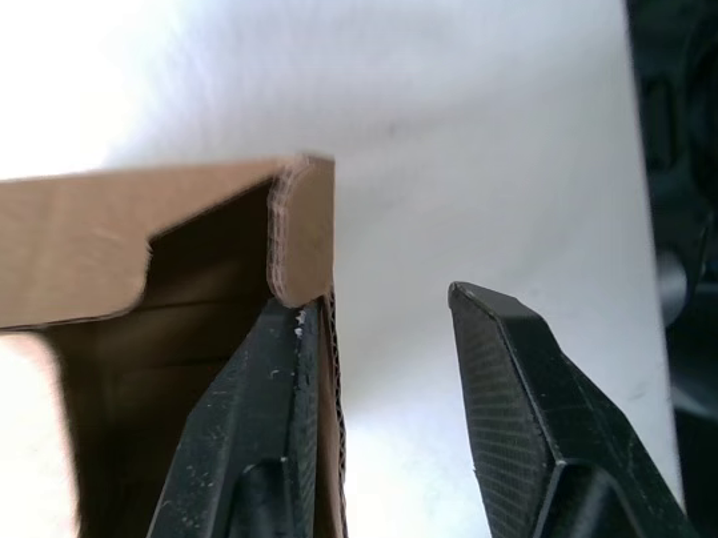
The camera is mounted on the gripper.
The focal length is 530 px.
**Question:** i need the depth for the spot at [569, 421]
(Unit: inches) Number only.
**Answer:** 2.5

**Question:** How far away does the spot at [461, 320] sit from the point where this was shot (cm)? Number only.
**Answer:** 9.7

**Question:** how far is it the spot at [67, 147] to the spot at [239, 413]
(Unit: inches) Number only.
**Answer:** 4.9

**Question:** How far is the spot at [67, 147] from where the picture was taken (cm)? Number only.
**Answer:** 15.0

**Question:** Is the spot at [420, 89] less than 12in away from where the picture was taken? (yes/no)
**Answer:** yes

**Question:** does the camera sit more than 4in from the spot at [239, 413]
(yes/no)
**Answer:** no

